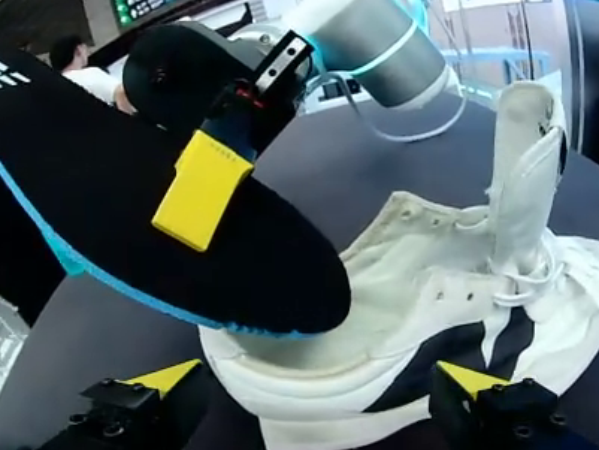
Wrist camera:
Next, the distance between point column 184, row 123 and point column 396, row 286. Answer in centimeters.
16.3
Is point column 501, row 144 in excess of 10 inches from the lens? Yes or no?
no
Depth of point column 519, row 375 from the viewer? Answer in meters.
0.124
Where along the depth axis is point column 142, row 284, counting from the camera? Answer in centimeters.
8.2
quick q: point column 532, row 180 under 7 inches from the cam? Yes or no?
yes
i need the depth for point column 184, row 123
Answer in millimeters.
183
